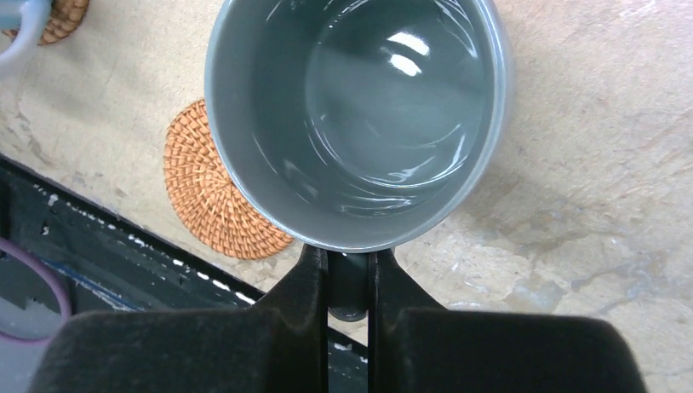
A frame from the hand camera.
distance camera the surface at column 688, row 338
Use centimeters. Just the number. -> 17.8
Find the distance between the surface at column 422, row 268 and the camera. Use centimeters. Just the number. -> 20.9
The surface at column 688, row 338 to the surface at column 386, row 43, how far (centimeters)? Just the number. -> 20.6
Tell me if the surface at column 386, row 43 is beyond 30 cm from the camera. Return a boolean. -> False
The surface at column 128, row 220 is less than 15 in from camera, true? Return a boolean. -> True
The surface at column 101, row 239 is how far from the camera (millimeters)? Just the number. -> 274
